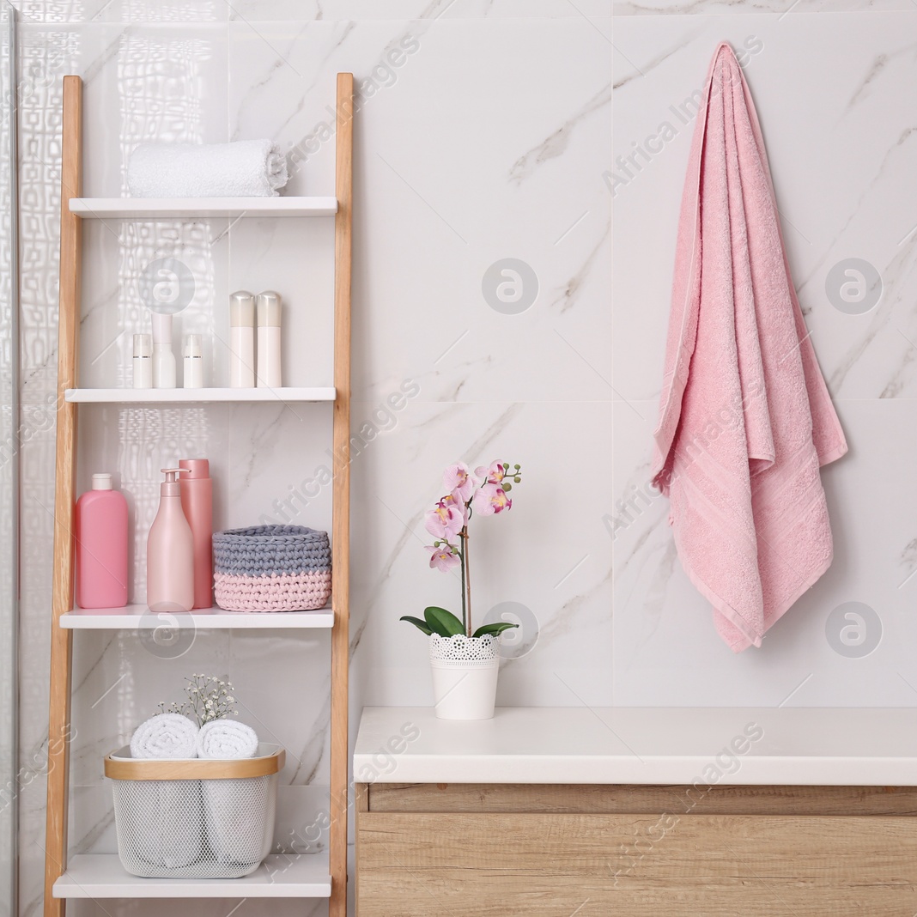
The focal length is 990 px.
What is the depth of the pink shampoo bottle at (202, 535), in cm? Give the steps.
Opposite edges: (194, 459), (203, 608)
True size ≈ 23.9 cm
Size in pixels = √((203 - 194)² + (608 - 459)²) = 149 px
Depth = focal length · true size / size in pixels = 990 · 23.9 / 149 = 158.8 cm
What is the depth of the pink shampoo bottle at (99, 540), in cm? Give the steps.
Opposite edges: (102, 473), (101, 608)
True size ≈ 21.6 cm
Size in pixels = √((102 - 101)² + (608 - 473)²) = 135 px
Depth = focal length · true size / size in pixels = 990 · 21.6 / 135 = 158.4 cm
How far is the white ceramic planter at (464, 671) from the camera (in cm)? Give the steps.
Opposite edges: (462, 634), (462, 719)
True size ≈ 13.0 cm
Size in pixels = 719 - 634 = 85 px
Depth = focal length · true size / size in pixels = 990 · 13.0 / 85 = 151.4 cm
